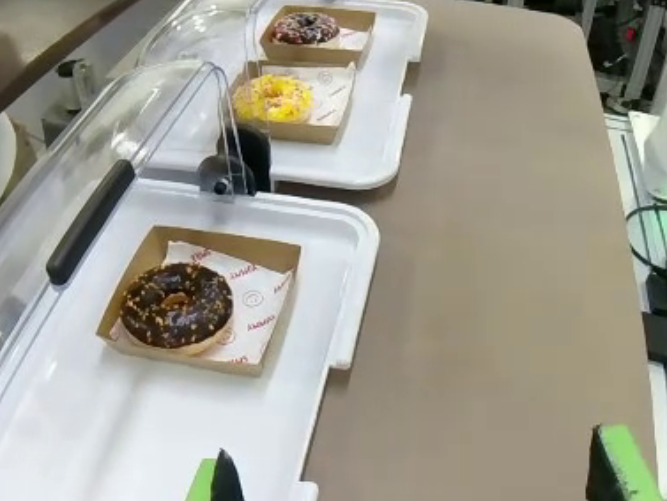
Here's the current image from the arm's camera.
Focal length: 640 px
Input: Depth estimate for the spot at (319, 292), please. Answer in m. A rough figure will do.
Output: 0.55 m
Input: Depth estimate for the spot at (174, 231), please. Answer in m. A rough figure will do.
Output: 0.57 m
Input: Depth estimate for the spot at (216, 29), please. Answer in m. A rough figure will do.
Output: 0.55 m
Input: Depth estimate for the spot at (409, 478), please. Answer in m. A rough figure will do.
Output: 0.44 m
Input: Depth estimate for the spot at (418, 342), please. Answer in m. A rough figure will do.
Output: 0.53 m
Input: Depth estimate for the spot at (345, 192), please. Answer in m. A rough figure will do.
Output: 0.66 m
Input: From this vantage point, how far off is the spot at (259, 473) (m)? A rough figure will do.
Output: 0.44 m
